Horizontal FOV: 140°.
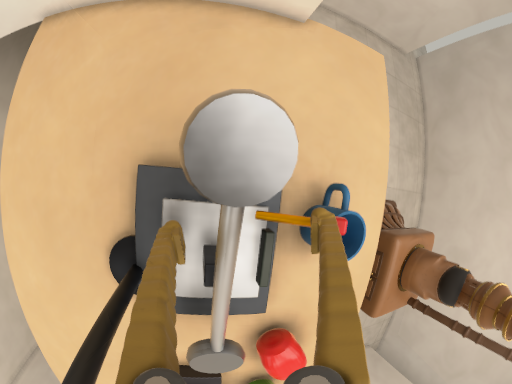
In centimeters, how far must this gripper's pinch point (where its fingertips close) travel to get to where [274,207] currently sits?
7.6

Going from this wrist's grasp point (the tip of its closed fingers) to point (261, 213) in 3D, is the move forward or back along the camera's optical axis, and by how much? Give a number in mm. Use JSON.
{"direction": "forward", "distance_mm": 29}

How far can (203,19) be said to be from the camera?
0.262 meters

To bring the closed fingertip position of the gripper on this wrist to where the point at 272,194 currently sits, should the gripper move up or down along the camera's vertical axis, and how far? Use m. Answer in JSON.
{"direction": "up", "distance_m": 0.043}

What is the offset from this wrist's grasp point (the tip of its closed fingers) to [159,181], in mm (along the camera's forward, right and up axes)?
(21, -114, 58)

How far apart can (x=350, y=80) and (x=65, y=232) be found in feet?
1.886

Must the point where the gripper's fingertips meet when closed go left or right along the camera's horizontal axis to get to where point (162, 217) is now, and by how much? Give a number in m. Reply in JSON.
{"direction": "left", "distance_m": 0.107}

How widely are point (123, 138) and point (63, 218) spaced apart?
0.550 ft

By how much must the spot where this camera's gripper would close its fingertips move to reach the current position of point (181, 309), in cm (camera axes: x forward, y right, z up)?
(4.0, -10.2, -13.3)

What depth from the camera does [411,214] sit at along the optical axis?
1.605 meters

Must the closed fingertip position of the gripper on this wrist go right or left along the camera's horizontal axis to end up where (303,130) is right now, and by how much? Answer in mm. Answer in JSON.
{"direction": "right", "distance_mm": 87}

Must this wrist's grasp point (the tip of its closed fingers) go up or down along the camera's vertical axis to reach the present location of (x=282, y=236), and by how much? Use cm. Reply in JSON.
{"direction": "down", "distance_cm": 2.6}

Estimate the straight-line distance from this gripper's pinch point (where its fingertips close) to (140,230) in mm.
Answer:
145

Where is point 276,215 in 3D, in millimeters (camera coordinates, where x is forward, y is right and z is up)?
(254, 25, -29)

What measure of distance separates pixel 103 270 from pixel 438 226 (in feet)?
7.423

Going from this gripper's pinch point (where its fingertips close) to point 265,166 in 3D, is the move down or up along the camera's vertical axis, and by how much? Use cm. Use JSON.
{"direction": "up", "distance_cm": 5.9}

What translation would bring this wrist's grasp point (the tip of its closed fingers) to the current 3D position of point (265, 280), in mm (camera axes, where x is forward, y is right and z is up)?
(37, 23, -75)

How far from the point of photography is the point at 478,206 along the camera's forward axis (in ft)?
3.330

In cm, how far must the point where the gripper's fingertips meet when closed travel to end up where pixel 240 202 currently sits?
10.8

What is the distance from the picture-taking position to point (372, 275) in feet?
2.298
